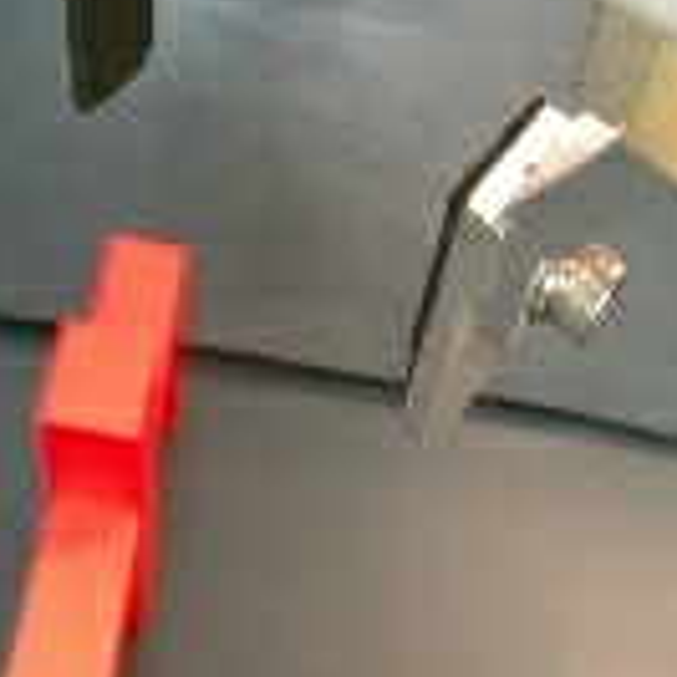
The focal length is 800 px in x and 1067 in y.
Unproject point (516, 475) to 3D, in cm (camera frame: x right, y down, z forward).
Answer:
(7.8, 4.6, 37.1)

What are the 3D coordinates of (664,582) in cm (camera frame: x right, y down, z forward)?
(13.5, 7.8, 35.9)

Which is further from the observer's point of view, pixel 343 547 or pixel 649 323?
pixel 649 323

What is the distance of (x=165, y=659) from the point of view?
298mm

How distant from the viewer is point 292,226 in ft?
1.189

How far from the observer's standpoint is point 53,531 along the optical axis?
241mm

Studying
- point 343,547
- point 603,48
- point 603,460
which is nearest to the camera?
point 603,48

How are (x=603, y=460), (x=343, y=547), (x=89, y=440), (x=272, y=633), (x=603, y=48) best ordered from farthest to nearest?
(x=603, y=460), (x=343, y=547), (x=272, y=633), (x=89, y=440), (x=603, y=48)

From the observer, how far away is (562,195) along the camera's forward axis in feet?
0.369

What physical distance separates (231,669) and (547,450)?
0.546 feet

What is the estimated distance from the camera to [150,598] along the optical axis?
0.308 meters

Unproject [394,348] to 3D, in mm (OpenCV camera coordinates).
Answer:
(24, 4, 373)

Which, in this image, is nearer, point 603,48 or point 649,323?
point 603,48

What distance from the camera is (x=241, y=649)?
1.004 ft

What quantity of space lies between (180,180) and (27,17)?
88mm

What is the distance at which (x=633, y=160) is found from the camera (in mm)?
106

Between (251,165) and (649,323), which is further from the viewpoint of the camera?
(649,323)

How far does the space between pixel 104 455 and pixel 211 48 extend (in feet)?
0.568

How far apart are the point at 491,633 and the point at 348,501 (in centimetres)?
6.9

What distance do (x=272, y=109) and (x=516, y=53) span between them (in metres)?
0.108

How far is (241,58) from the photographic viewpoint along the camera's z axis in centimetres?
35.5

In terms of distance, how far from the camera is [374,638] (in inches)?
12.58

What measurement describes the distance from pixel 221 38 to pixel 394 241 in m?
0.103
